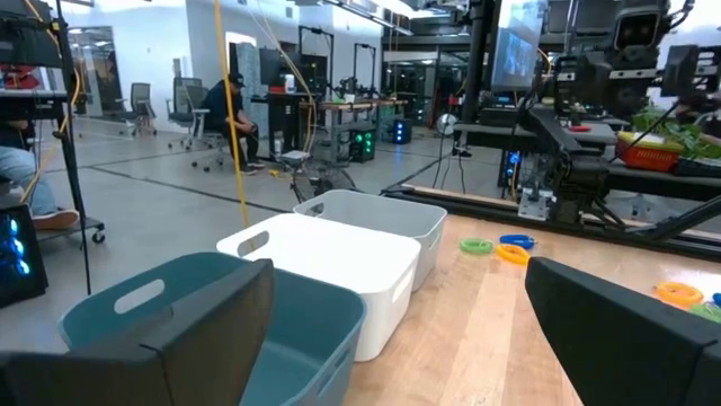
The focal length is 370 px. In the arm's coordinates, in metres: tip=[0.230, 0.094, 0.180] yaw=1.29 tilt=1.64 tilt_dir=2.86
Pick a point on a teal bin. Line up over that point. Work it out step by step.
Teal bin: pixel (304, 364)
Going straight down, the gripper lands: below the picture
Gap right in the picture ≈ -0.057 m
Gap up in the picture ≈ 0.177 m
Picture right, in the arm's axes = (cos(yaw), sin(yaw)) = (cos(1.29), sin(1.29)) = (0.277, 0.961)
Picture up, in the arm's axes = (-sin(yaw), cos(yaw)) = (-0.961, 0.277)
Move = gap right * picture right + gap up * picture up = -0.057 * (0.277, 0.961) + 0.177 * (-0.961, 0.277) = (-0.186, -0.006) m
New position = tip + move = (0.230, 0.094) + (-0.186, -0.006) = (0.044, 0.088) m
Distance to move = sqrt((-0.186)^2 + (-0.006)^2) = 0.186 m
Lined up before moving (within 0.02 m)? 0.186 >= 0.02, so no
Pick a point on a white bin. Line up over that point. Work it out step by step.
White bin: pixel (358, 258)
Going straight down, the gripper lands: below the picture
Gap right in the picture ≈ -0.012 m
Gap up in the picture ≈ 0.301 m
Picture right, in the arm's axes = (cos(yaw), sin(yaw)) = (cos(1.29), sin(1.29)) = (0.277, 0.961)
Picture up, in the arm's axes = (-sin(yaw), cos(yaw)) = (-0.961, 0.277)
Move = gap right * picture right + gap up * picture up = -0.012 * (0.277, 0.961) + 0.301 * (-0.961, 0.277) = (-0.293, 0.072) m
New position = tip + move = (0.230, 0.094) + (-0.293, 0.072) = (-0.063, 0.166) m
Distance to move = sqrt((-0.293)^2 + 0.072^2) = 0.302 m
Lined up before moving (within 0.02 m)? 0.302 >= 0.02, so no
